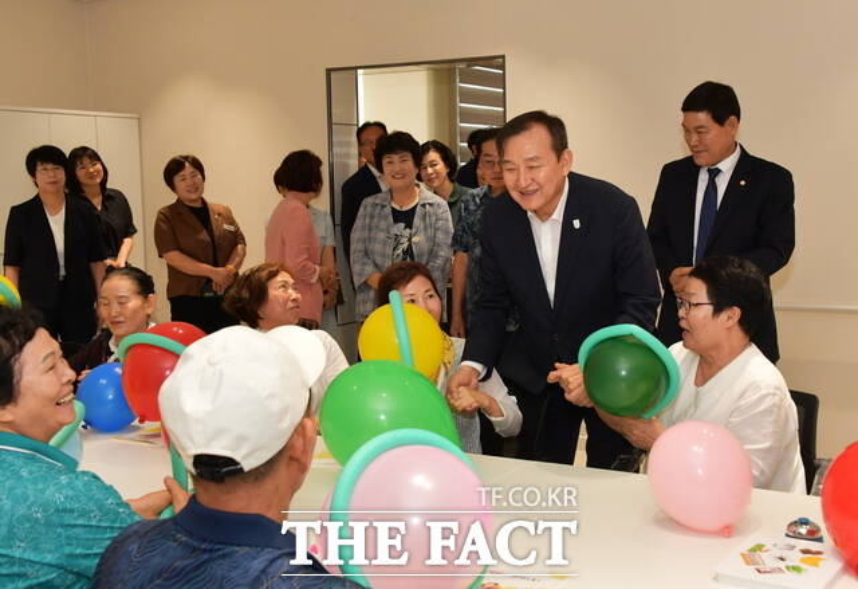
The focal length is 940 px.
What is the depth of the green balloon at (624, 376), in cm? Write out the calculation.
Edge pixels: (583, 376), (668, 376)
Actual size ≈ 20.0 cm
Apparent size = 668 − 583 = 85 px
Depth = focal length × actual size ÷ apparent size = 940 × 20.0 ÷ 85 = 221.2 cm
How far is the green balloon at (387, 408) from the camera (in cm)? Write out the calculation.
Edge pixels: (318, 424), (446, 402)
Actual size ≈ 29.1 cm
Apparent size = √((446 − 318)² + (424 − 402)²) = 130 px
Depth = focal length × actual size ÷ apparent size = 940 × 29.1 ÷ 130 = 210.4 cm
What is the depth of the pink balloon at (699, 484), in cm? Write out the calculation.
Edge pixels: (699, 421), (699, 533)
Actual size ≈ 22.2 cm
Apparent size = 533 − 421 = 112 px
Depth = focal length × actual size ÷ apparent size = 940 × 22.2 ÷ 112 = 186.3 cm
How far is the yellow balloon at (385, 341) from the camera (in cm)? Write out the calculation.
Edge pixels: (362, 325), (446, 349)
Actual size ≈ 25.3 cm
Apparent size = √((446 − 362)² + (349 − 325)²) = 87 px
Depth = focal length × actual size ÷ apparent size = 940 × 25.3 ÷ 87 = 273.4 cm
